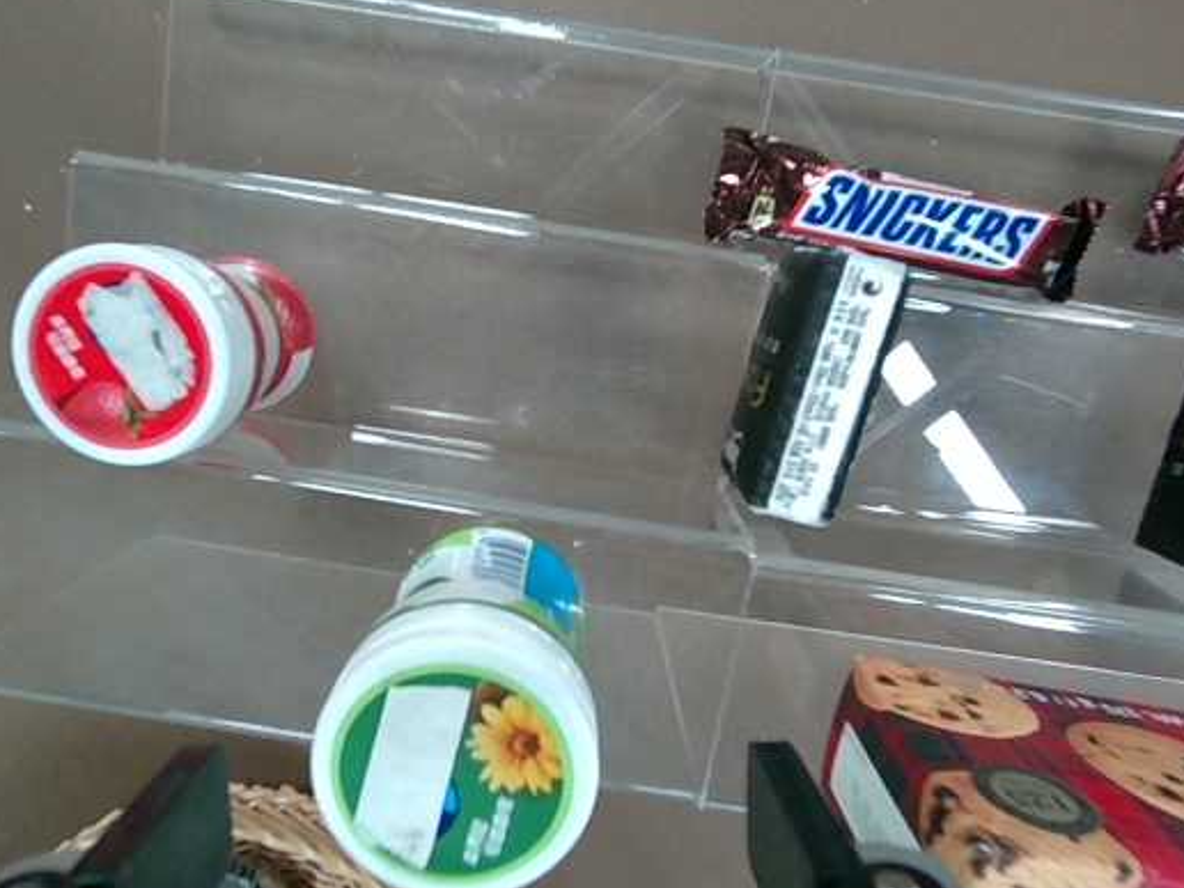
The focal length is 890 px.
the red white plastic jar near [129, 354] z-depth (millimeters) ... 213
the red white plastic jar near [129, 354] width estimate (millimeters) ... 52
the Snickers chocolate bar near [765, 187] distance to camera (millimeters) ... 336
